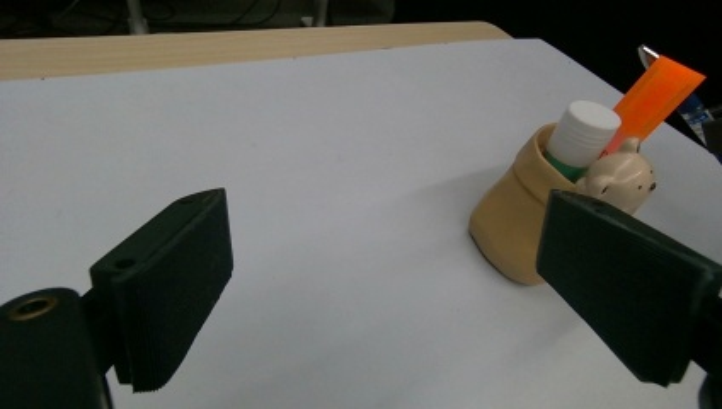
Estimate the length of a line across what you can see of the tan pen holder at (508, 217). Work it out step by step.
Real size ≈ 9.4 cm
Edge pixels: (500, 272), (548, 125)
Size in the image = √((548 − 500)² + (272 − 125)²) = 155 px
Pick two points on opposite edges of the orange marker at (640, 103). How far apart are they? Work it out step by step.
Real size ≈ 2.3 cm
Edge pixels: (629, 92), (659, 122)
Size in the image = √((659 − 629)² + (122 − 92)²) = 42 px
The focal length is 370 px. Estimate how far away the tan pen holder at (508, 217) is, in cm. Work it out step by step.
Depth = focal length × real size / size in the image = 370 × 9.4 / 155 = 22.4 cm
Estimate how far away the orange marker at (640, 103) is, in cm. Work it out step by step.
Depth = focal length × real size / size in the image = 370 × 2.3 / 42 = 20.3 cm
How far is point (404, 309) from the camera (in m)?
0.21
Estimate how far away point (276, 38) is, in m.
0.42
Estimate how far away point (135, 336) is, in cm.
6.1
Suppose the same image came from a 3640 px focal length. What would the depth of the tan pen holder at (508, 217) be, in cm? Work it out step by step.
Depth = focal length × real size / size in the image = 3640 × 9.4 / 155 = 220.7 cm
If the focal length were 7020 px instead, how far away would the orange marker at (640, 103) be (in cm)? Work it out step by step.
Depth = focal length × real size / size in the image = 7020 × 2.3 / 42 = 384.4 cm
